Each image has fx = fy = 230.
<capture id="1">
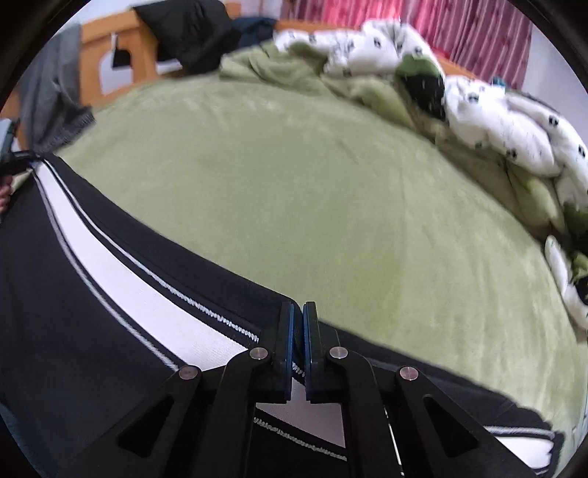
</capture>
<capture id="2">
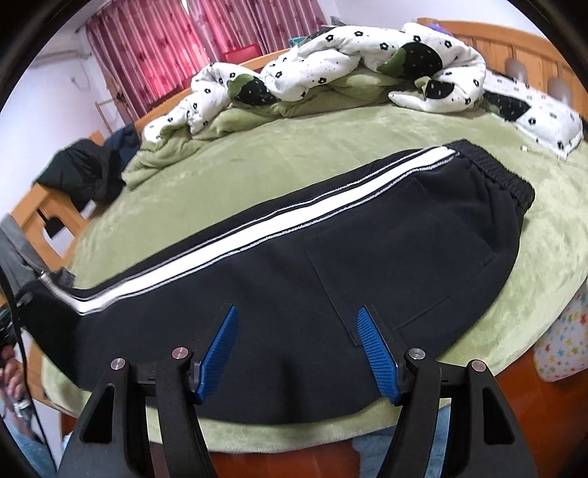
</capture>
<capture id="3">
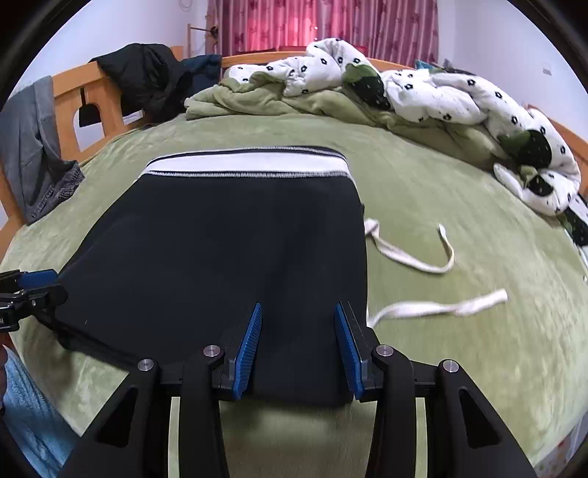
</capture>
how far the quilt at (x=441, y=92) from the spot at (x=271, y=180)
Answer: 59.4 cm
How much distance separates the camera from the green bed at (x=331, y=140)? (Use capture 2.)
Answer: 47.1 cm
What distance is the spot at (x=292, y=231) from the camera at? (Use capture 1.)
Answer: 21.4 cm
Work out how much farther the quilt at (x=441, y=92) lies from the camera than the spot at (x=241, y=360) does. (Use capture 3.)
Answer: 34.2 cm
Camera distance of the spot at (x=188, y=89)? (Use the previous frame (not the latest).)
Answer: 80.3 cm
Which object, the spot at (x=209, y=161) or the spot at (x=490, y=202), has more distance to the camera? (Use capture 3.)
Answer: the spot at (x=490, y=202)
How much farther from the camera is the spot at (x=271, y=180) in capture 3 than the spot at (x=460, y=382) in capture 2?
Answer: 15.9 cm
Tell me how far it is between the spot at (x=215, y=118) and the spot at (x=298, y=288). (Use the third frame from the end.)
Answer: 37.8 cm
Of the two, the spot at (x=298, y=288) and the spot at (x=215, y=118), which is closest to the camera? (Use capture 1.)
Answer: the spot at (x=298, y=288)
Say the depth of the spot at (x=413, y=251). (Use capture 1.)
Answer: 22.0 cm
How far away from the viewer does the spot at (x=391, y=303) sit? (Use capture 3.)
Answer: 18.5 cm
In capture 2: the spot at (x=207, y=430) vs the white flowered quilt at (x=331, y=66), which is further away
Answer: the white flowered quilt at (x=331, y=66)
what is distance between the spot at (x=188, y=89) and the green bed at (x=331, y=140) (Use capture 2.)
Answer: 88.2 cm
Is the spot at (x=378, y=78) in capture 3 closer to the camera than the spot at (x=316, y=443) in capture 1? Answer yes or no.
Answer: no
